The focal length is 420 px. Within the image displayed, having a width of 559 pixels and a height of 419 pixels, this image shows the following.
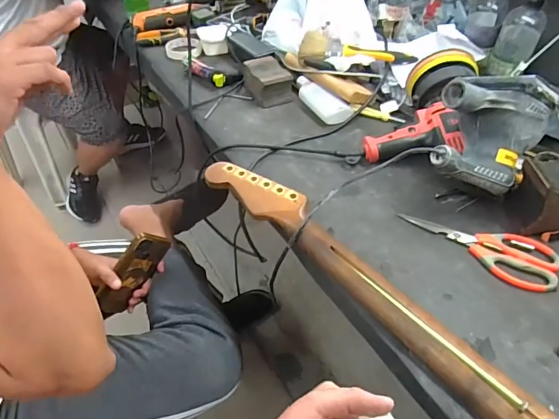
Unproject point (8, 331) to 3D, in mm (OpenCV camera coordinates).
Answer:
(-241, 109, 367)

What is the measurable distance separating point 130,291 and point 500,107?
0.667 m

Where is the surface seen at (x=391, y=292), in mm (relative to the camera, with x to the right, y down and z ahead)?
(131, 97, 494)

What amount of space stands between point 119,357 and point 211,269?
33.49 inches

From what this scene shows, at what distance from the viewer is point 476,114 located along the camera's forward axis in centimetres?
57.4

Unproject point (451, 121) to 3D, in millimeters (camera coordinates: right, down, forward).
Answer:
(272, -140, 665)

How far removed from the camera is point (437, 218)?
610 millimetres

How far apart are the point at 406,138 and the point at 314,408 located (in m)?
0.500

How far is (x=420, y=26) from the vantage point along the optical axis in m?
0.925

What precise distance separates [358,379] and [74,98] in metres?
1.209

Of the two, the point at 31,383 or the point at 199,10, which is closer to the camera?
the point at 31,383

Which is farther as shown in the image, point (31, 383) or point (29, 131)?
point (29, 131)

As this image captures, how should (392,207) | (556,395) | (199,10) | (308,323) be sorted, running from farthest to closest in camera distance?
(308,323) → (199,10) → (392,207) → (556,395)

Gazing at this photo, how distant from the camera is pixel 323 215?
610mm

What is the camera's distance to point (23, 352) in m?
0.372

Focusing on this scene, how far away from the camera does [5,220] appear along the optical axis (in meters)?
0.356

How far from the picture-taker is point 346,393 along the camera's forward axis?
29.1 centimetres

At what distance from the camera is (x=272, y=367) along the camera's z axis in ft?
3.942

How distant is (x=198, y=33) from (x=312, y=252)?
2.268ft

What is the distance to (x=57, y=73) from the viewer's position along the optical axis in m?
0.358

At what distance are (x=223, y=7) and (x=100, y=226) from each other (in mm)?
977

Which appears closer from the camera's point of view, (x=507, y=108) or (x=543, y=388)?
(x=543, y=388)

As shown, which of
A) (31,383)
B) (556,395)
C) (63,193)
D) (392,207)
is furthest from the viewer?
(63,193)
